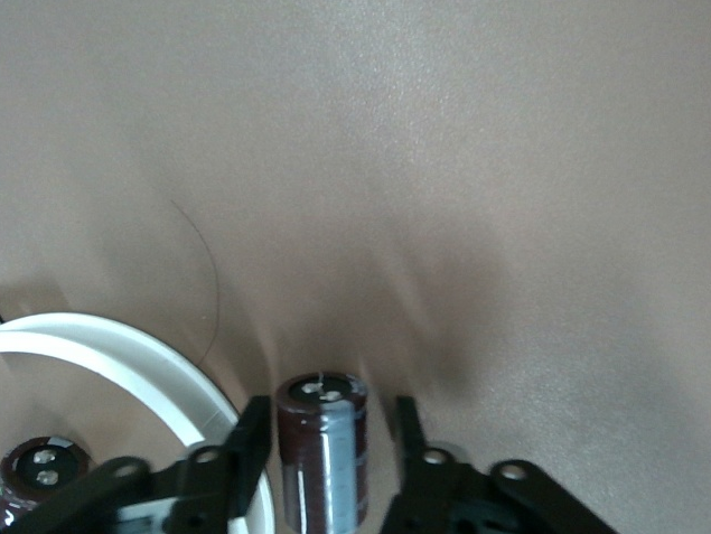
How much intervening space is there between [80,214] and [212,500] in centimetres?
12.5

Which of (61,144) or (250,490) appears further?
(61,144)

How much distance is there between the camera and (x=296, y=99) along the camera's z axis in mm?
142

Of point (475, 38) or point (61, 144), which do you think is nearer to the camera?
point (475, 38)

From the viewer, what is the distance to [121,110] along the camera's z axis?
0.15 meters

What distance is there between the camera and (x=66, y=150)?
0.16 m

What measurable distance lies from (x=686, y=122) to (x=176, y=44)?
0.528ft

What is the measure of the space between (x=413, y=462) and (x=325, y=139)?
0.333 feet

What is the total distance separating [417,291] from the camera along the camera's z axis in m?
0.14

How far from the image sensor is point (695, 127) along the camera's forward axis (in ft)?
0.40

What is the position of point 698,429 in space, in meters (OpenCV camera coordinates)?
(0.110, 0.052, 0.136)

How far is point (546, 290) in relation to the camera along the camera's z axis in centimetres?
13.8

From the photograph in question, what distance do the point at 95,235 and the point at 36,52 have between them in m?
0.07

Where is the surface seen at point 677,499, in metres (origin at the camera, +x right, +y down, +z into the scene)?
(0.107, 0.077, 0.141)

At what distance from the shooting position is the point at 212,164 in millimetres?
151

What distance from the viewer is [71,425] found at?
182 mm
